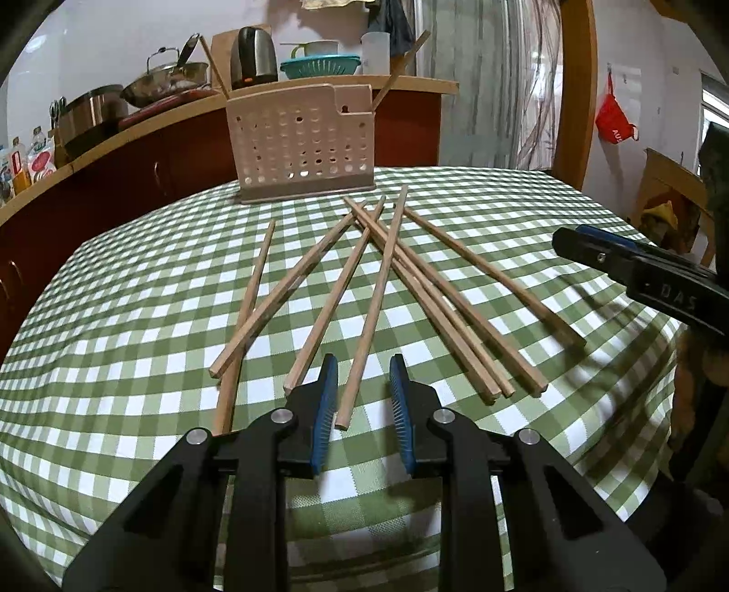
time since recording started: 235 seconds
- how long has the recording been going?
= 235 seconds
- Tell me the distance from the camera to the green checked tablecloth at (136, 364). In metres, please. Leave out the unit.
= 0.138
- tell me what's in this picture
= a black gripper reaches toward wooden sticks spread on a green and white checked tablecloth, with a pale perforated holder and a kitchen counter behind them.
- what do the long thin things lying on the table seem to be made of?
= they look like they're made of wood.
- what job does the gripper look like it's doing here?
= picking up wooden sticks
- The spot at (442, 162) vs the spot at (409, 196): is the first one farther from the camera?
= Yes
